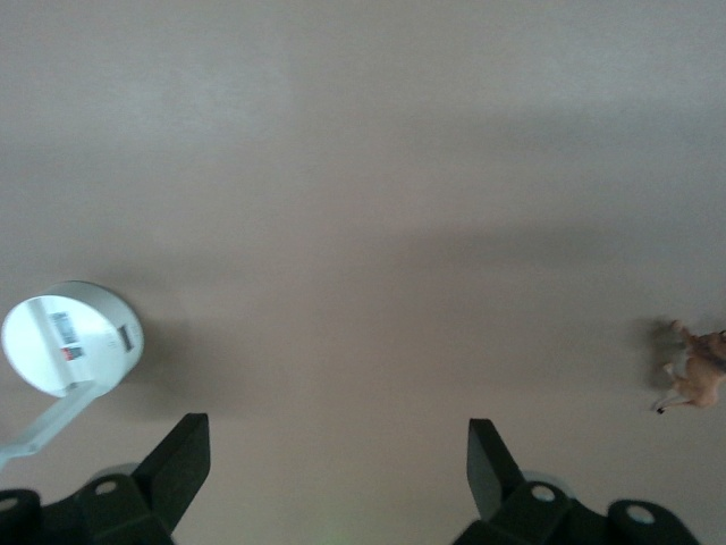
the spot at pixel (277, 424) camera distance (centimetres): 50
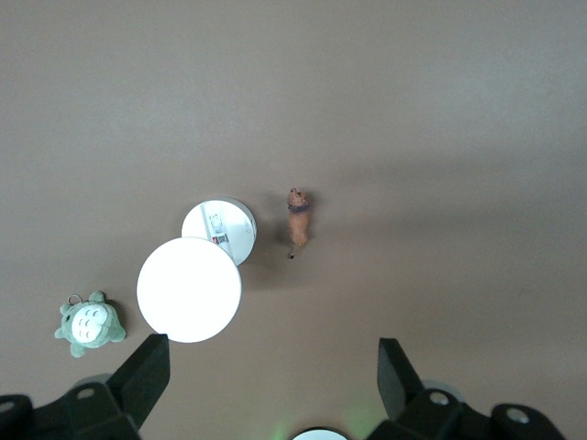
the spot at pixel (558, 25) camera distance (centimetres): 53
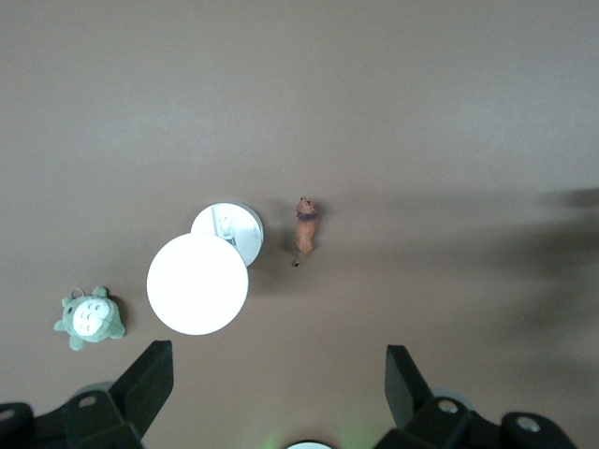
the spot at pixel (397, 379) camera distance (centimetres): 13
